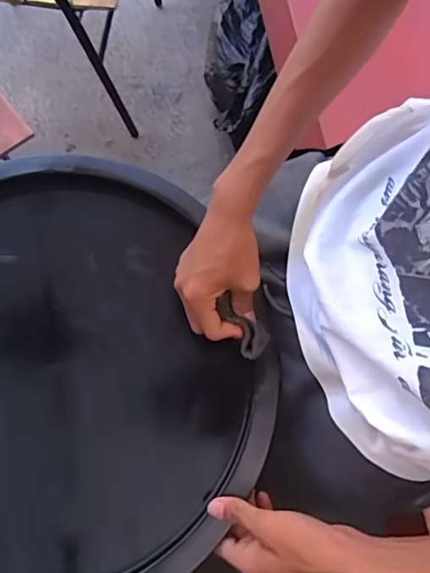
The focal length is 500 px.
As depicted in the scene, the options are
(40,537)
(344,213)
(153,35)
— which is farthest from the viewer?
(153,35)

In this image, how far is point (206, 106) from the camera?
1.46 metres

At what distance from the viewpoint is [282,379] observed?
1.692 ft

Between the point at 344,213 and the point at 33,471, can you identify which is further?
the point at 33,471

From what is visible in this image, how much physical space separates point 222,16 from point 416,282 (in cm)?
117.4

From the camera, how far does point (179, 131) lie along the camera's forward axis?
1.44 m

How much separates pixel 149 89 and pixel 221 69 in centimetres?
31.5

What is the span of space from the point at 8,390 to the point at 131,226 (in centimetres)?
21.6

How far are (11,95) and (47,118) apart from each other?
159mm

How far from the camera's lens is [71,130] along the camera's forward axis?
1.44 meters

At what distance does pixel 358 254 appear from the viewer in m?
0.42

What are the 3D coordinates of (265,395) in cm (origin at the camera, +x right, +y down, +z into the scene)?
(4.8, 10.5, 51.0)

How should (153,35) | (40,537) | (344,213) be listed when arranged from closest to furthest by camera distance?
(344,213) → (40,537) → (153,35)

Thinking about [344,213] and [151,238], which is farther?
[151,238]

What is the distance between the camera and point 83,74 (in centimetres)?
147.7

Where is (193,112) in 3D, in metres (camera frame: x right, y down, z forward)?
(-0.069, -0.531, 1.456)

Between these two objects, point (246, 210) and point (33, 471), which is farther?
point (33, 471)

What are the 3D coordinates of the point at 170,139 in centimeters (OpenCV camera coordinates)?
(-13.4, -44.1, 143.0)

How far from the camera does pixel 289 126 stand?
43.6 centimetres

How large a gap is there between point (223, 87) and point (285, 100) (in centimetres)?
90.2

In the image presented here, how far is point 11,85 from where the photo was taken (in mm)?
1479

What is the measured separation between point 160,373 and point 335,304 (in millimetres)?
230

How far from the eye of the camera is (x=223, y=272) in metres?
0.47
